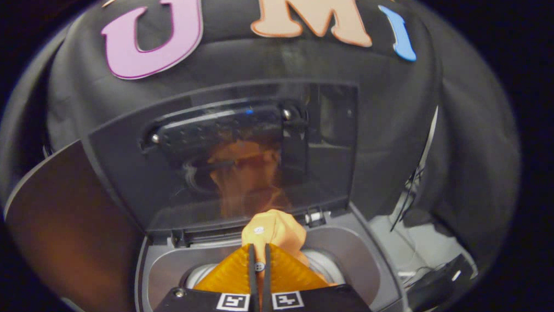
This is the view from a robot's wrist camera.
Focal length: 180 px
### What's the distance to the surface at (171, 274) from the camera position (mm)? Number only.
176

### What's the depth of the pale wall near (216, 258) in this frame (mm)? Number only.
Not in view.

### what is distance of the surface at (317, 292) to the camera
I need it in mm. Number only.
56

